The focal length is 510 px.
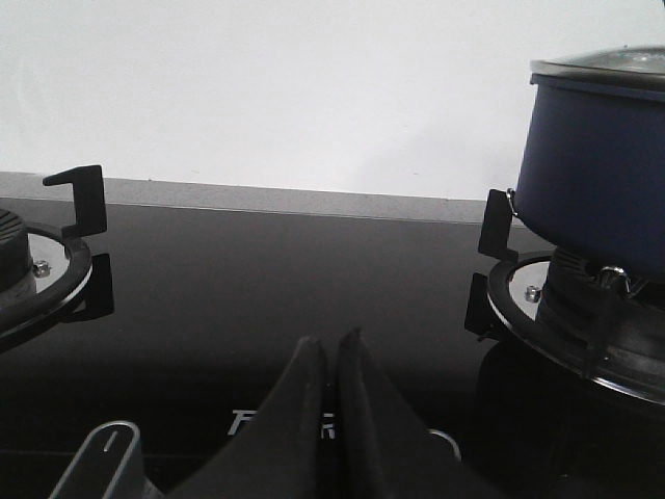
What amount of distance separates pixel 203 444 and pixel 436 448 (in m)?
0.17

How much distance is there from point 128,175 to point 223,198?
0.12 m

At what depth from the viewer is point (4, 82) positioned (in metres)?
0.51

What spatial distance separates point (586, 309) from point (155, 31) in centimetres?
44.2

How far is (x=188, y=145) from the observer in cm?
53.6

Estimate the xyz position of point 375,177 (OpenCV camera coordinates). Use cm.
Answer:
(4.6, -5.6, 55.6)

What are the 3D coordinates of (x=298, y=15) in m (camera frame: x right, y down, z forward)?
(-0.033, -0.206, 0.496)

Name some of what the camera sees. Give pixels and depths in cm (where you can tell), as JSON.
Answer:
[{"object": "pot", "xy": [596, 176], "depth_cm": 24.6}, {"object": "glass lid", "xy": [604, 74]}]

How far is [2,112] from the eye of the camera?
0.52 meters

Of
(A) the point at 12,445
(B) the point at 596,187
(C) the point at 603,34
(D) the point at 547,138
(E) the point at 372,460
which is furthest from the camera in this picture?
(C) the point at 603,34

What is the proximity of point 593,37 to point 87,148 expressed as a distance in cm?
52.5

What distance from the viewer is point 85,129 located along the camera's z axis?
527 millimetres

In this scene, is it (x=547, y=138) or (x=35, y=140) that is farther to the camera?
(x=35, y=140)

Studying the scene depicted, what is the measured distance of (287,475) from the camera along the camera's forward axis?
6.4cm

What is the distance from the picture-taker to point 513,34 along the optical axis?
511mm

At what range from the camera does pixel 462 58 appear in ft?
1.69

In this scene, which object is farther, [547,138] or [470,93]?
[470,93]

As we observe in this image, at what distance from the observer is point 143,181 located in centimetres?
54.7
